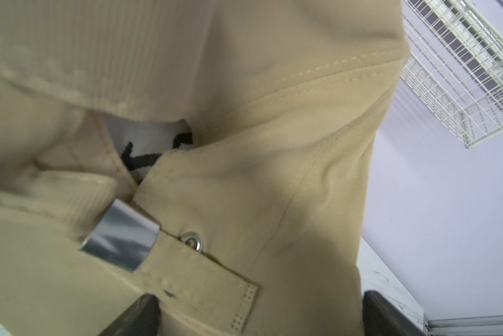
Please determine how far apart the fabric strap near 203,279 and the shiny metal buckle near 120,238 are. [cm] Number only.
3.5
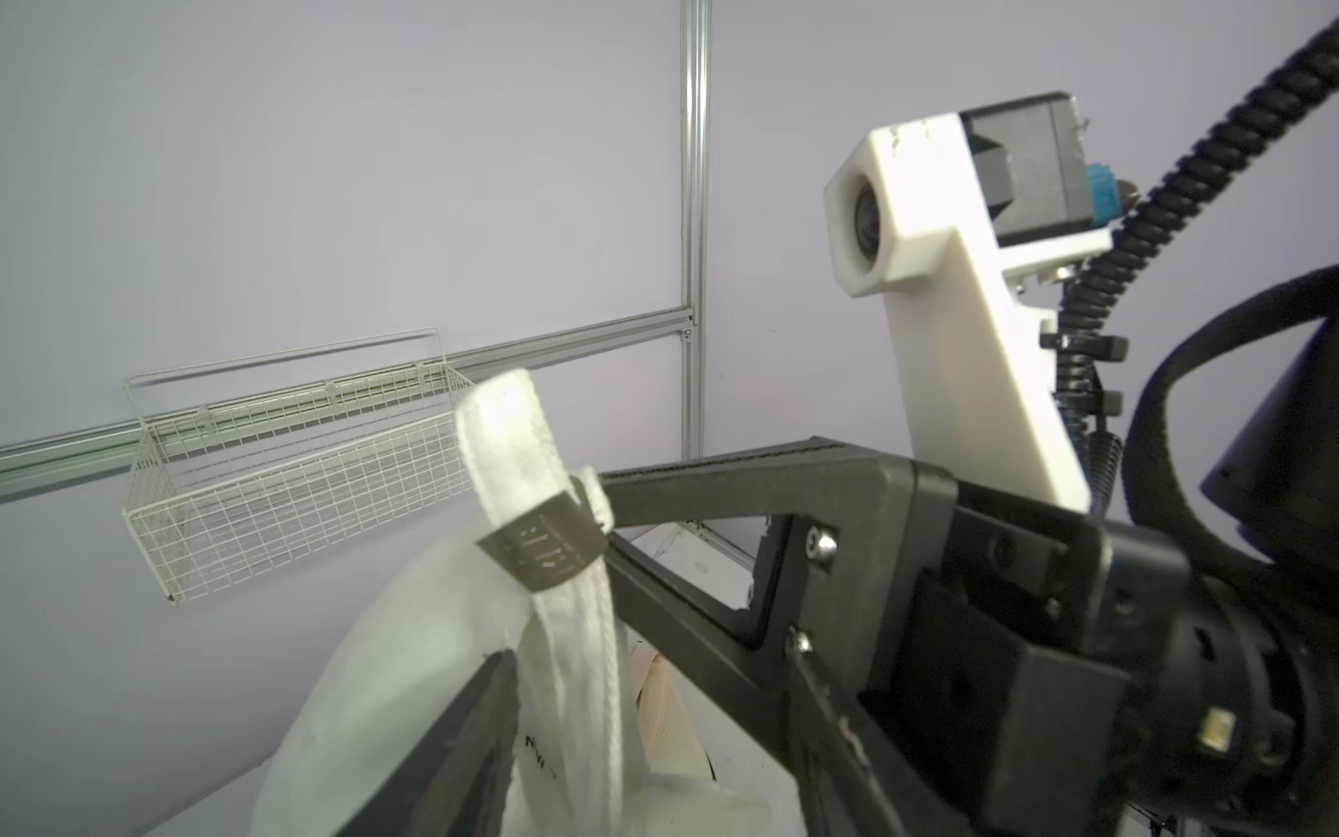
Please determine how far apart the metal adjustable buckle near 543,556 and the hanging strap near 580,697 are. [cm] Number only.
2.7
